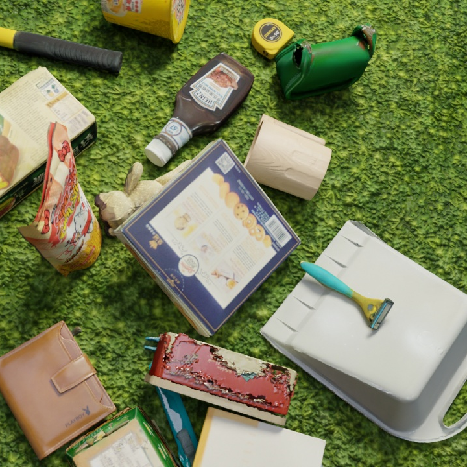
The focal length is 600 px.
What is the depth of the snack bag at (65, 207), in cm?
69.7
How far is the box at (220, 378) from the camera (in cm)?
71.5
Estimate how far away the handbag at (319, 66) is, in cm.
86.8
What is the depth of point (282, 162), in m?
0.800
